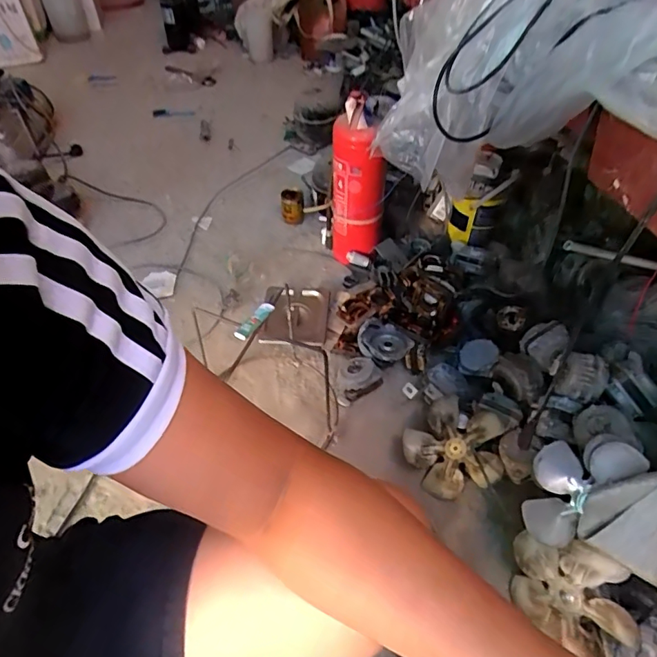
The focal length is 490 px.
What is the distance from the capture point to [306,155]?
67.93 inches

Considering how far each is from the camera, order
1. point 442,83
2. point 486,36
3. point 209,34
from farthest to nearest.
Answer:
point 209,34 > point 442,83 > point 486,36

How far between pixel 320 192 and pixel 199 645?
3.916ft

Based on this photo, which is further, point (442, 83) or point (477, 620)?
point (442, 83)

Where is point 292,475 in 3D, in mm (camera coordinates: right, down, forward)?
(-22, 91, 307)

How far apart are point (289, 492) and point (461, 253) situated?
3.510 feet

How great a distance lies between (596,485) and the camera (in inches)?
27.63

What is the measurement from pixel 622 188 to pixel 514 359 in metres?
0.450

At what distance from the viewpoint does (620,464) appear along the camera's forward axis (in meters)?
0.694

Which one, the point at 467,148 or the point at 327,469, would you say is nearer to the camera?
the point at 327,469

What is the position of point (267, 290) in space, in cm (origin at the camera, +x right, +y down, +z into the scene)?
(-15.4, -9.7, 124.8)

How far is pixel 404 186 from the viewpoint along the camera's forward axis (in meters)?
1.523

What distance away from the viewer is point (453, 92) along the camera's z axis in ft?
2.211

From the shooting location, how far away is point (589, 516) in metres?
0.671

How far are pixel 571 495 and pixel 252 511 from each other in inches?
23.21

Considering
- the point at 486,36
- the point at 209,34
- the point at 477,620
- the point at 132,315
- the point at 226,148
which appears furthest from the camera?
the point at 209,34

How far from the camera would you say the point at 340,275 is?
1.295 m

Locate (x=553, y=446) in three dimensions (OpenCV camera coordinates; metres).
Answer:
(0.344, 0.181, 0.754)

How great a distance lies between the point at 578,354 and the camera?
2.764 feet

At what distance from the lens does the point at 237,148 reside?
1.693m

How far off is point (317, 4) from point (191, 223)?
1225 mm

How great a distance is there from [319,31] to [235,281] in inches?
55.22

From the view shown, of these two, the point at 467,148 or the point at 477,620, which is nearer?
the point at 477,620
